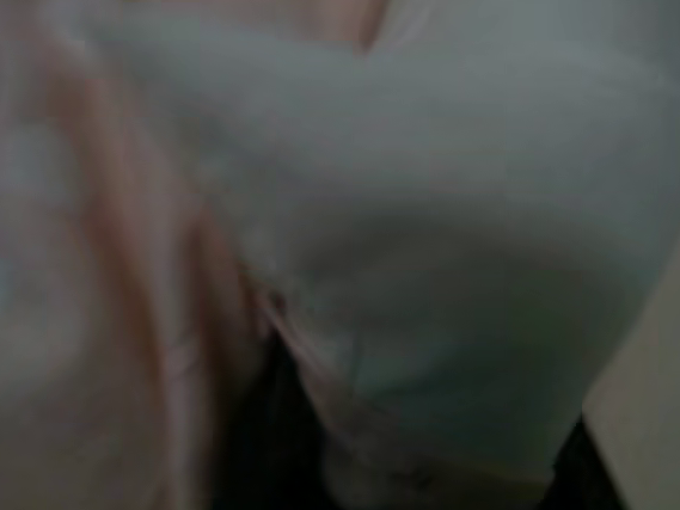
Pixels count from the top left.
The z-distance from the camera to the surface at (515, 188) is 2.7 inches.
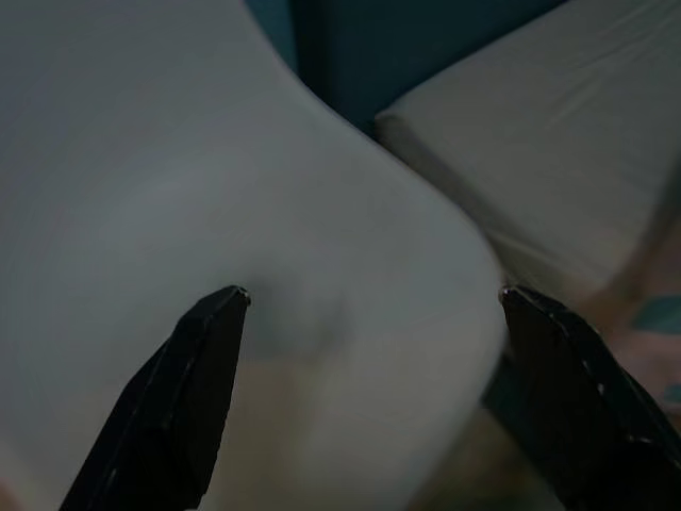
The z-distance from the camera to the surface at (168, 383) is 2.9 inches.
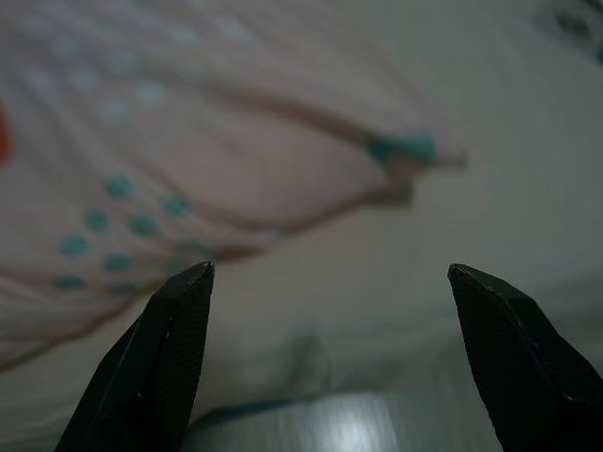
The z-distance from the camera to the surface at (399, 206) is 13.7 inches.
